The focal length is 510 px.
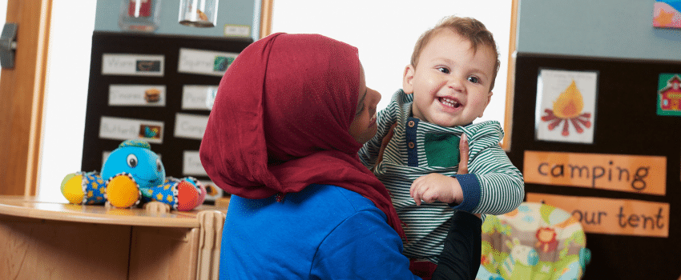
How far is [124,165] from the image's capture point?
75.8 inches

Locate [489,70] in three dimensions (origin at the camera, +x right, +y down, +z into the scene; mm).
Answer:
(302, -142, 1027)

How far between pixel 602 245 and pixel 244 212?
2.74 metres

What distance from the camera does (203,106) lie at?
326 centimetres

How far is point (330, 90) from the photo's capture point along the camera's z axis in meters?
0.72

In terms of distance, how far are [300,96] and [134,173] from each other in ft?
4.71

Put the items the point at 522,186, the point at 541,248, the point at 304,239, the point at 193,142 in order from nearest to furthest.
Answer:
the point at 304,239 < the point at 522,186 < the point at 541,248 < the point at 193,142

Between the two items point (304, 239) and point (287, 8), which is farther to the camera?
point (287, 8)

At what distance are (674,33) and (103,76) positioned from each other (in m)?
3.62

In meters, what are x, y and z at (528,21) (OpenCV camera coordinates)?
(1.14, -0.72, 3.06)

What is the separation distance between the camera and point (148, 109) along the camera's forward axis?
3320 millimetres

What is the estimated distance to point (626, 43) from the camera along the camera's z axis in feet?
10.0

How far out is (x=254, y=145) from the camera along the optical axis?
706 millimetres

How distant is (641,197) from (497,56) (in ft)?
8.05

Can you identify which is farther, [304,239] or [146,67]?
[146,67]

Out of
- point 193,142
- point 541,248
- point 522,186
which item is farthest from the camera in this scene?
point 193,142

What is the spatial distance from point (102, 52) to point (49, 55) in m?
0.38

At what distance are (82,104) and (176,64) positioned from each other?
748 millimetres

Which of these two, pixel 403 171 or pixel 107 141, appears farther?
pixel 107 141

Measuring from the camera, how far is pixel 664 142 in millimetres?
2998

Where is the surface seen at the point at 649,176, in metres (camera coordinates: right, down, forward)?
(1.82, 0.22, 2.98)

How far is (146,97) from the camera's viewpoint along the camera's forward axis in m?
3.32

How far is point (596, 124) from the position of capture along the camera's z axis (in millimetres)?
3018
